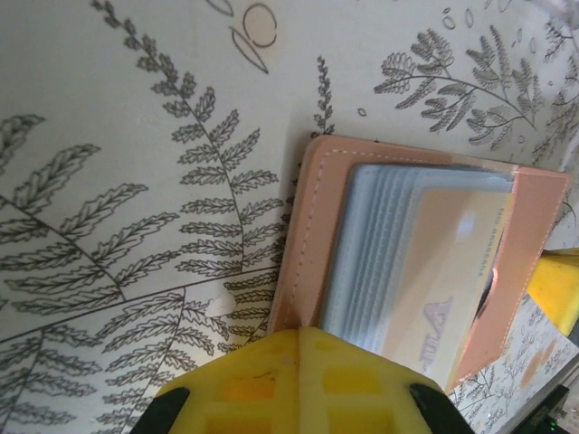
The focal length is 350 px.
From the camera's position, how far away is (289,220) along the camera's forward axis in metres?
0.08

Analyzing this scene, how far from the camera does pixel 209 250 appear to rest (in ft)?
0.24

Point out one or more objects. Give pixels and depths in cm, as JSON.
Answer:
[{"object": "credit card", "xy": [452, 262], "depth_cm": 10.9}, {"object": "card holder", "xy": [303, 235], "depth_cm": 8.1}]

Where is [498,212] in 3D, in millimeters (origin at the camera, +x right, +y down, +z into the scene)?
(68, -2, 116)

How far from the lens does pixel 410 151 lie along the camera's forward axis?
0.307ft

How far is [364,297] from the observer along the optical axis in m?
0.09

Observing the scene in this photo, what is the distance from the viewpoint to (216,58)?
6.2 cm

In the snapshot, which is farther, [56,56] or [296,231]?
[296,231]

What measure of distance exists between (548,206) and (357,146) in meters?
0.13

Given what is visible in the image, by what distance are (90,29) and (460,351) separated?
15.1 centimetres

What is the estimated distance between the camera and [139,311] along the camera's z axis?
0.07 metres

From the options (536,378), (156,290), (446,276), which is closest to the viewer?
(156,290)

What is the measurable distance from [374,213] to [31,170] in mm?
67

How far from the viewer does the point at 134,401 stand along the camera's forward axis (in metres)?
0.07

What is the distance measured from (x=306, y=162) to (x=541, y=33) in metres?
0.12

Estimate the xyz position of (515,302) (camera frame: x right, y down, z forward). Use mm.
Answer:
(115, 44, 181)

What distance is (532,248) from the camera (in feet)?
0.55

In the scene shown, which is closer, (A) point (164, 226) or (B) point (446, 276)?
(A) point (164, 226)
